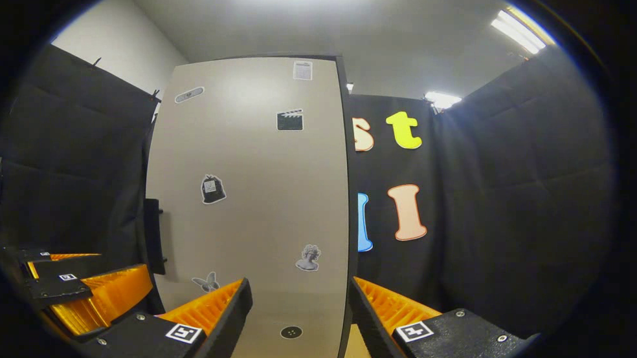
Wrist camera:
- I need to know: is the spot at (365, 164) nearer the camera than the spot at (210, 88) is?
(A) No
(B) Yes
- (A)
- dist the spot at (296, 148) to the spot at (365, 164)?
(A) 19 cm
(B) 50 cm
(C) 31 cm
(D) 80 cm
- (D)
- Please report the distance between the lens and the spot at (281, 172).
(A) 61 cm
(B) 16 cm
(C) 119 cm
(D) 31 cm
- (D)
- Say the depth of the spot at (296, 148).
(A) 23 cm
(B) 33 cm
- (B)
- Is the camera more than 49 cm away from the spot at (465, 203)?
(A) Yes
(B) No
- (A)
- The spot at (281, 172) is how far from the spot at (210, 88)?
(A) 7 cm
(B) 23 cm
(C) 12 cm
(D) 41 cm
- (B)
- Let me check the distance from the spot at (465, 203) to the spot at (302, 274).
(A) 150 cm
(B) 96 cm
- (B)
